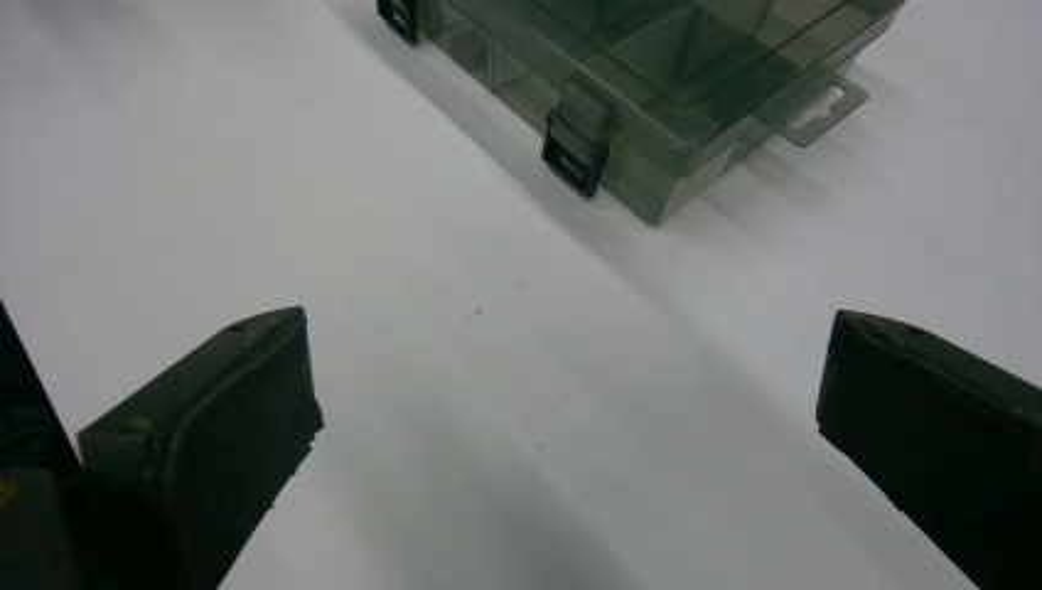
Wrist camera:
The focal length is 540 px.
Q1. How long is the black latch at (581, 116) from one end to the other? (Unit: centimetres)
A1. about 3.8 centimetres

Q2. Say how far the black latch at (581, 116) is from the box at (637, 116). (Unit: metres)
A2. about 0.022 metres

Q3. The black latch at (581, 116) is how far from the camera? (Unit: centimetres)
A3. about 18.3 centimetres

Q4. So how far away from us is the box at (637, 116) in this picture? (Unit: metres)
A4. about 0.169 metres

